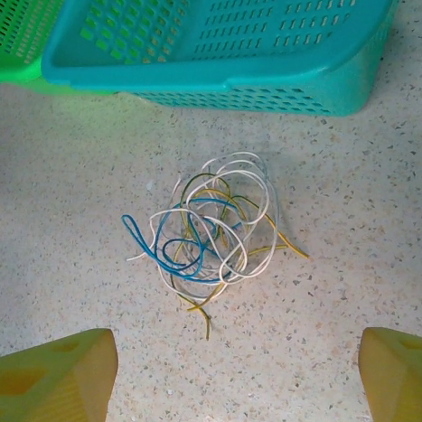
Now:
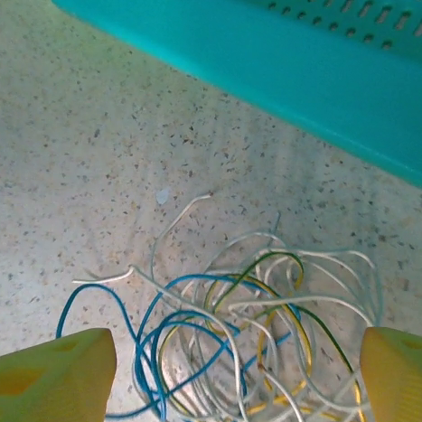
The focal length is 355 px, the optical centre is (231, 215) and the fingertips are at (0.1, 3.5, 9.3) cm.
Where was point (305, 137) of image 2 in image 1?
[212, 128]
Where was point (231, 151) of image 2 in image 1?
[179, 149]
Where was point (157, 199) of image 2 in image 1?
[147, 188]
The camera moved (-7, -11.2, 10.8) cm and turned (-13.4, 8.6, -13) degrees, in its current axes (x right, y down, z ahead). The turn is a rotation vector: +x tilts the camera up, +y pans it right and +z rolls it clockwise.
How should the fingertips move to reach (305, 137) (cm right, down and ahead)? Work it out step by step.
Match in image 1: (212, 128)
Lens distortion: small
Without the rotation = (212, 128) rotated by (13.4, -8.6, 13) degrees = (186, 22)
Shift in x = 186 - 305 = -119 px
Pixels from centre = 186 - 231 = -45 px
Depth = (focal length × move right - pixels from centre × move ahead) / shift = (355 × (-7) - (-45) × 10.8) / (-119) = (-2485 - (-486)) / (-119) = -1999 / (-119) = 16.8 cm
Right of the camera = (x - centre x) × depth / focal length = (305 - 231) × 16.8 / 355 = 3.5 cm
Down from the camera = (y - centre y) × depth / focal length = (137 - 215) × 16.8 / 355 = -3.7 cm
From the fingertips = (right, down, depth) - fingertips = (3.5, -3.7, 16.8) - (0.1, 3.5, 9.3) = (3.4, -7.2, 7.5) cm
Between the fingers? no
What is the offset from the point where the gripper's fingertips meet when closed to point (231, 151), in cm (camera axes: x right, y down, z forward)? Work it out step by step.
Match in image 1: (179, 149)
Lens distortion: small
Without the rotation = (179, 149) rotated by (13.4, -8.6, 13) degrees = (145, 36)
Shift in y = 36 - 151 = -115 px
Pixels from centre = 36 - 215 = -179 px
Depth = (focal length × move down - pixels from centre × move ahead) / shift = (355 × (-11.2) - (-179) × 10.8) / (-115) = (-3976 - (-1933.2)) / (-115) = -2042.8 / (-115) = 17.8 cm
Right of the camera = (x - centre x) × depth / focal length = (231 - 231) × 17.8 / 355 = 0.0 cm
Down from the camera = (y - centre y) × depth / focal length = (151 - 215) × 17.8 / 355 = -3.2 cm
From the fingertips = (right, down, depth) - fingertips = (0.0, -3.2, 17.8) - (0.1, 3.5, 9.3) = (-0.1, -6.7, 8.5) cm
Between the fingers? no
